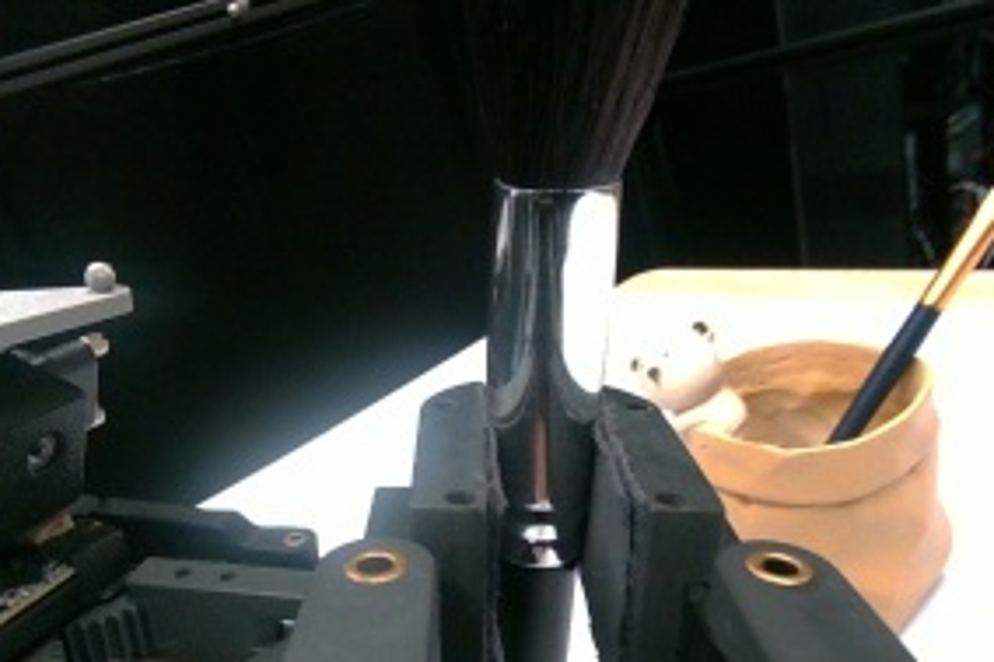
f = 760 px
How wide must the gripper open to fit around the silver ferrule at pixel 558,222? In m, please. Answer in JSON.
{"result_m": 0.013}
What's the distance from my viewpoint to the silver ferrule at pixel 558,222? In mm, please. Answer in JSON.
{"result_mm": 80}
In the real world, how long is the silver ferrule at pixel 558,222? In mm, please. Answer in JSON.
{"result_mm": 42}
